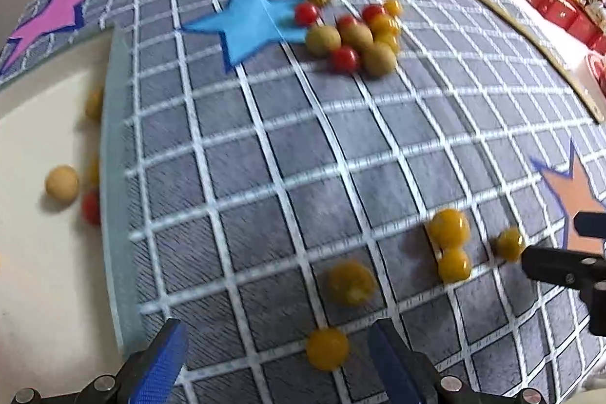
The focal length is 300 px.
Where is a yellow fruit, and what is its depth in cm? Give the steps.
Position in the image: (327, 347)
Opposite edges: (305, 349), (349, 349)
Size in pixels = 349 - 305 = 44 px
Actual size: about 2.1 cm
Depth = focal length * actual size / size in pixels = 300 * 2.1 / 44 = 14.3 cm
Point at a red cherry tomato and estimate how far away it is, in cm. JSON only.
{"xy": [305, 12], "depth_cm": 18.7}
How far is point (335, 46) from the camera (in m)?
0.176
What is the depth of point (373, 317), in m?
0.151
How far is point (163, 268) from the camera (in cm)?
15.7
